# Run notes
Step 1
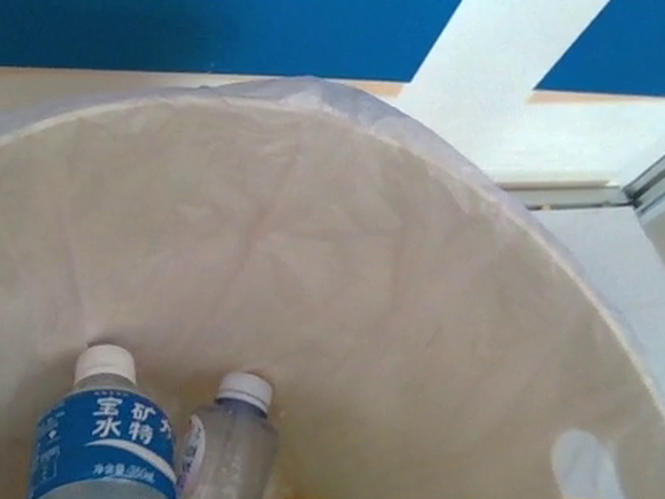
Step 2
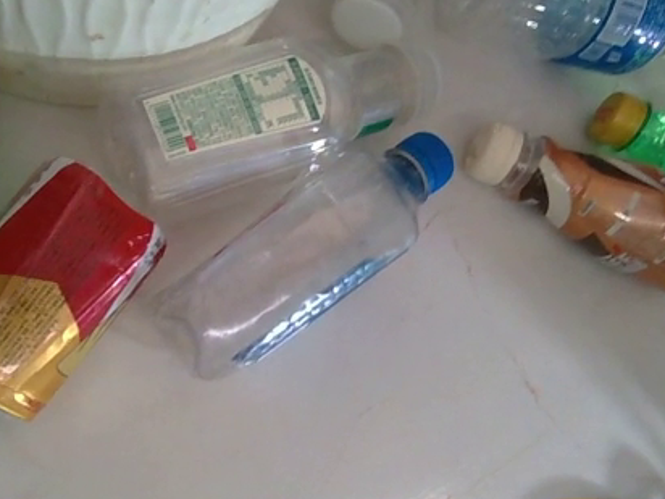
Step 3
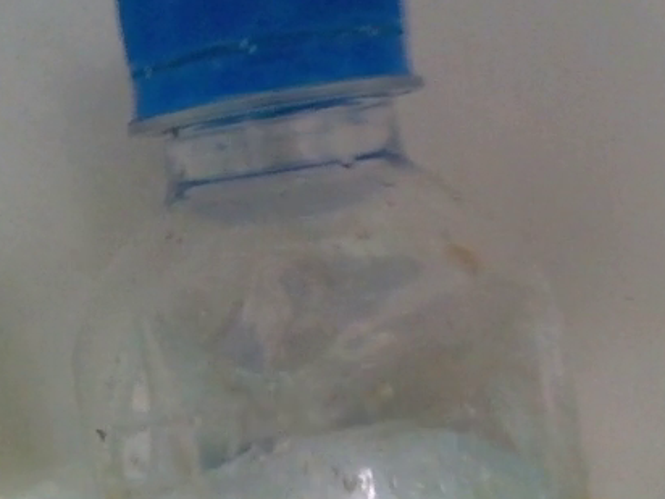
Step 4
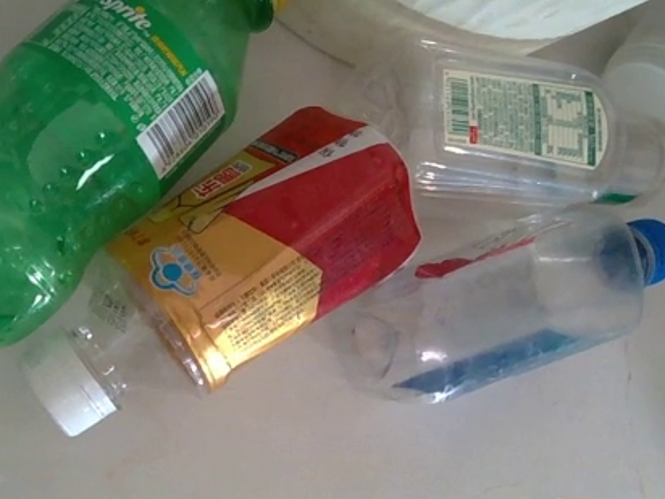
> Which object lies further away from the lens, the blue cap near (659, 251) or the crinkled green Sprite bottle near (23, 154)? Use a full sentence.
Between the blue cap near (659, 251) and the crinkled green Sprite bottle near (23, 154), the object deeper in the scene is the blue cap.
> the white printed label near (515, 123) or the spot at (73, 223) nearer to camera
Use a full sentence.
Depth-wise, of the white printed label near (515, 123) and the spot at (73, 223), the nearer is the spot at (73, 223).
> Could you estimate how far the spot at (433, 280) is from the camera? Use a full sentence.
The spot at (433, 280) has a depth from the camera of 224mm.
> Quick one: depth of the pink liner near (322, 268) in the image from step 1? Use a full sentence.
From the lens, the pink liner near (322, 268) in the image from step 1 is about 287mm away.
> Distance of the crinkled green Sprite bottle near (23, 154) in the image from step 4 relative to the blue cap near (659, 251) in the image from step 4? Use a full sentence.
The real-world distance between the blue cap near (659, 251) in the image from step 4 and the crinkled green Sprite bottle near (23, 154) in the image from step 4 is approximately 260mm.
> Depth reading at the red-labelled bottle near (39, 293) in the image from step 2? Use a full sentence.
In camera coordinates, the red-labelled bottle near (39, 293) in the image from step 2 has a depth of 216mm.
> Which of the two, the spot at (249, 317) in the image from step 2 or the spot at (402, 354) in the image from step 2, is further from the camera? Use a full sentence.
Between the spot at (249, 317) in the image from step 2 and the spot at (402, 354) in the image from step 2, the greater distance from the camera belongs to the spot at (402, 354) in the image from step 2.
